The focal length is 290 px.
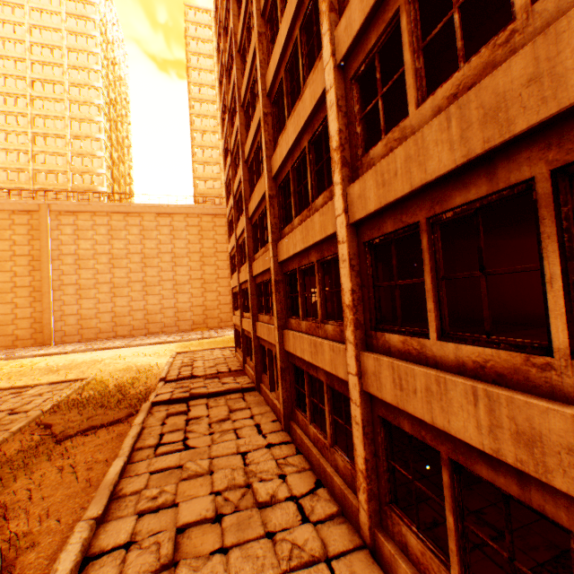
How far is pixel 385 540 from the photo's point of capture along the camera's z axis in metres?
4.77

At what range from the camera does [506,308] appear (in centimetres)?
1005

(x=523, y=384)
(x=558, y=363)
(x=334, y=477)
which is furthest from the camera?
(x=334, y=477)

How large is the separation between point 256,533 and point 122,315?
4064 centimetres

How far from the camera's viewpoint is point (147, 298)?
133ft

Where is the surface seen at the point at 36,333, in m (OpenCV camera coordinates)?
(-31.99, 5.89, 36.62)

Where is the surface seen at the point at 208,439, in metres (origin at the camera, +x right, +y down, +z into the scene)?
(-2.63, 5.10, 9.62)

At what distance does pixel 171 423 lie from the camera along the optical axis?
35.9 feet

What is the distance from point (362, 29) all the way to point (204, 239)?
135ft

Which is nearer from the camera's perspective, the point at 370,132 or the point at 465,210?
the point at 465,210

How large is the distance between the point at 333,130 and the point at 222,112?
23240 mm

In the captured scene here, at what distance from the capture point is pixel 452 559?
3.59 metres

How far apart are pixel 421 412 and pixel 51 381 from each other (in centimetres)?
2646

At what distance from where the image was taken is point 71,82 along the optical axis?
47.7m

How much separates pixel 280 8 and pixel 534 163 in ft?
33.1

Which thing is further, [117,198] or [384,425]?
[117,198]

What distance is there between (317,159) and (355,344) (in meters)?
6.82

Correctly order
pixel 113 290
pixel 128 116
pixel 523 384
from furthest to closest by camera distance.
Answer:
1. pixel 128 116
2. pixel 113 290
3. pixel 523 384

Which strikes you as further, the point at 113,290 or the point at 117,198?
the point at 117,198

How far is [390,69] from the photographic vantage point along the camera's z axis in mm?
5906

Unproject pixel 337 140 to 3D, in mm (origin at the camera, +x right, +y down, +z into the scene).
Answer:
(952, -2754, 5391)

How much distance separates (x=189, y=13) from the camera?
54438mm

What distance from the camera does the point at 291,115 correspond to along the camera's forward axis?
8.34m
